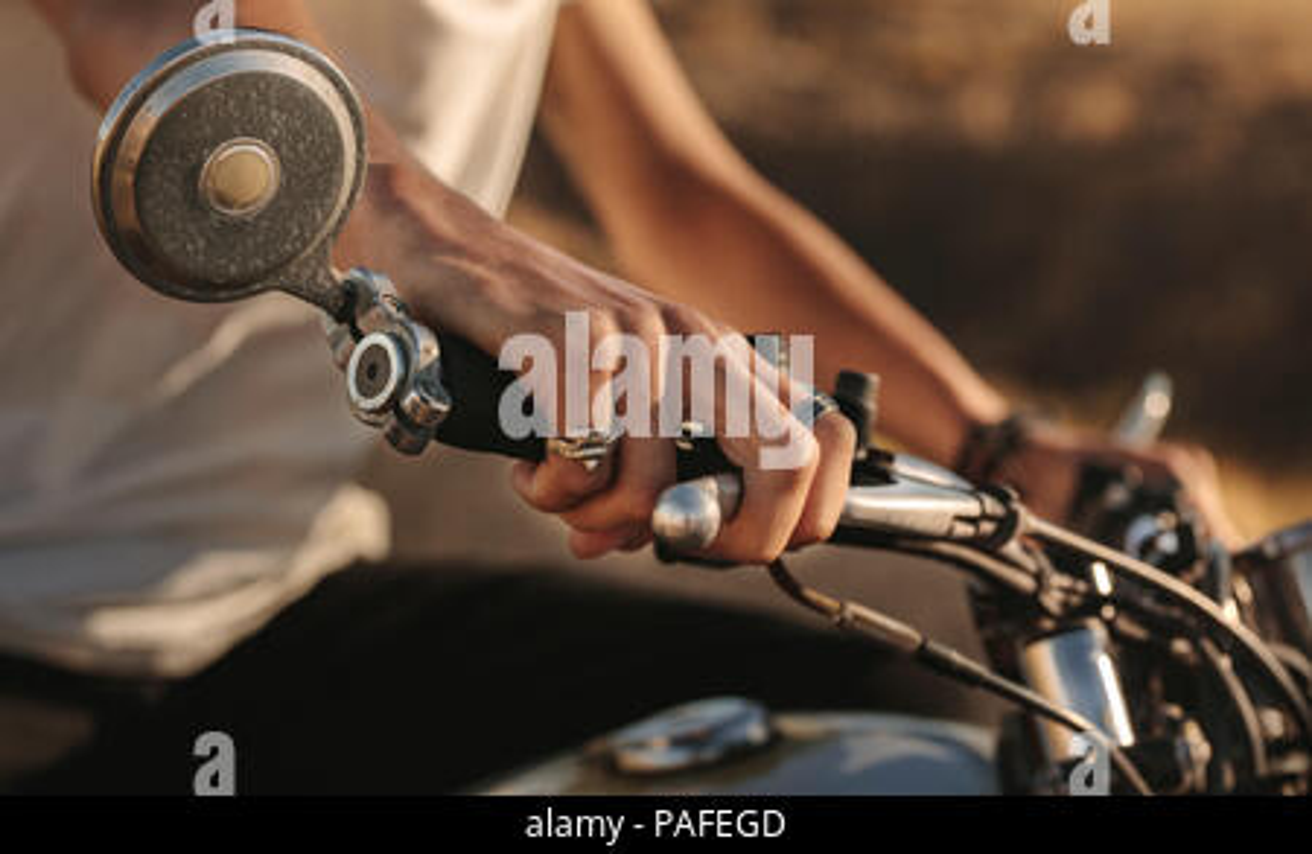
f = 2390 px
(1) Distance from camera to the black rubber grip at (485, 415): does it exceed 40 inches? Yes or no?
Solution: no
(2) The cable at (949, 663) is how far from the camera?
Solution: ~83.3 centimetres
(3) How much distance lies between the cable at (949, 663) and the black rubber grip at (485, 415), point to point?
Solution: ~20.9 centimetres
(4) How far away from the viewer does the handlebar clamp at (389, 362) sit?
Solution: ~69.0 centimetres
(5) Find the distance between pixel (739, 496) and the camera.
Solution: ~74.4 centimetres
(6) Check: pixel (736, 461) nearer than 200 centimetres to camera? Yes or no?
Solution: yes
